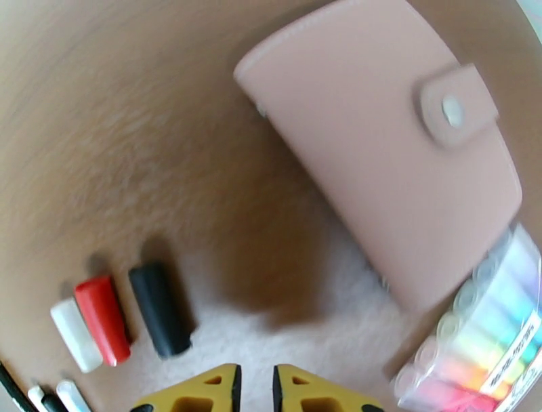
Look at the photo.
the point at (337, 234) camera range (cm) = 10
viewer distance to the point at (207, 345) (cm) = 12
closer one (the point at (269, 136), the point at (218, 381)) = point at (218, 381)
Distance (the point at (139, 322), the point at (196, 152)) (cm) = 8
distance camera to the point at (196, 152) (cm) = 10
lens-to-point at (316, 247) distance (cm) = 11
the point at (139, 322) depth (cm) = 12
